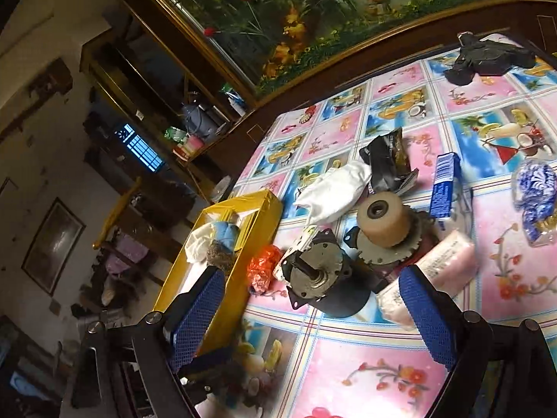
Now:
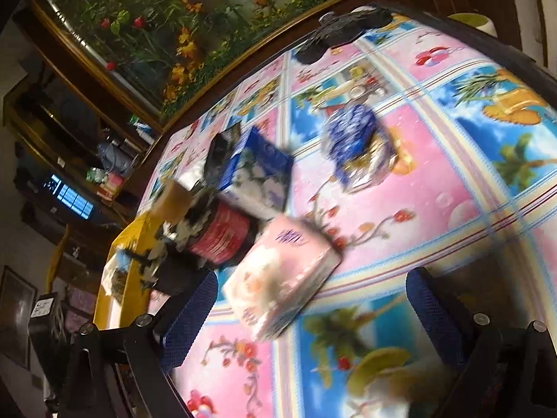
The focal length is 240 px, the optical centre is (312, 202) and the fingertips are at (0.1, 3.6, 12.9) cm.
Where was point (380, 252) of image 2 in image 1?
[550, 303]
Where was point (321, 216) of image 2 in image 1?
[506, 261]
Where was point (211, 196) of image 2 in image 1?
[420, 222]
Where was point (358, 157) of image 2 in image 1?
[547, 218]
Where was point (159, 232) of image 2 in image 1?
[326, 238]
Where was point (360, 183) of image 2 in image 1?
[543, 241]
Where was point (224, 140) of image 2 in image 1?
[386, 145]
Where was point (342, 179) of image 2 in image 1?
[532, 234]
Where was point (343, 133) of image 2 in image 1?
[540, 192]
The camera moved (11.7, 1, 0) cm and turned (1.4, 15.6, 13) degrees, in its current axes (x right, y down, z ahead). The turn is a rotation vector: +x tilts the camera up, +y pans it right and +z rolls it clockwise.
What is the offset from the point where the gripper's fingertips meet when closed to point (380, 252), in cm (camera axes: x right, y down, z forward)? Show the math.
Match in image 1: (550, 303)
Lens distortion: too large to triangulate
Estimated depth ≈ 14.0 cm
Right of the camera ≈ 4.2 cm
Down from the camera ≈ 3.0 cm
Offset = (right, down, depth) − fingertips = (4.2, 3.0, 14.0) − (0.1, 3.6, 12.9) = (4.1, -0.6, 1.1) cm
Between the fingers? maybe
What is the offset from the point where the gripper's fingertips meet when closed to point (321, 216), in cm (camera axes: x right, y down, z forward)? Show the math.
Match in image 1: (506, 261)
Lens distortion: too large to triangulate
Estimated depth ≈ 18.2 cm
Right of the camera = (x − centre x) × depth / focal length = (321 − 312) × 18.2 / 240 = 0.7 cm
Down from the camera = (y − centre y) × depth / focal length = (216 − 202) × 18.2 / 240 = 1.1 cm
Offset = (right, down, depth) − fingertips = (0.7, 1.1, 18.2) − (0.1, 3.6, 12.9) = (0.6, -2.5, 5.3) cm
Between the fingers? no
